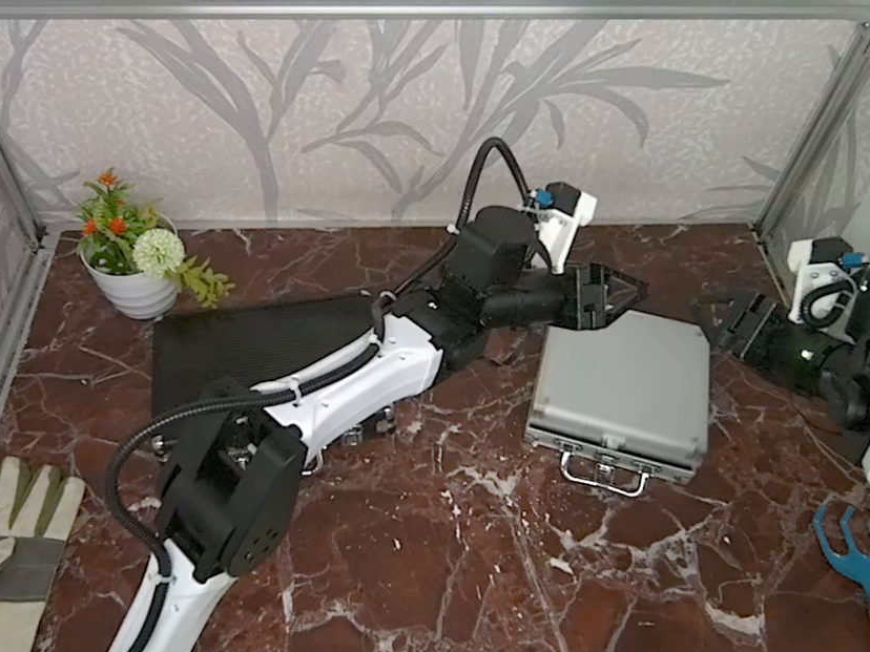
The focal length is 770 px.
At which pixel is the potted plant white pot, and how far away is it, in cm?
(135, 254), 99.4 cm
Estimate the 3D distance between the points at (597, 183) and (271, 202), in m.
0.521
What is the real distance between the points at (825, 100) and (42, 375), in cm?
114.6
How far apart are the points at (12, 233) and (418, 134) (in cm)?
66.4
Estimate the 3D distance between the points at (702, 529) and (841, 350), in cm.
33.6
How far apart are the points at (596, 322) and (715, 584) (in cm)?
36.5
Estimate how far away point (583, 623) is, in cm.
85.2
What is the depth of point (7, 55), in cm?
103.3
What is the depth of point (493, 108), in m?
1.114
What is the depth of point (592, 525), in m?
0.922
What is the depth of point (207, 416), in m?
0.572
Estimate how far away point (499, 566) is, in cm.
89.0
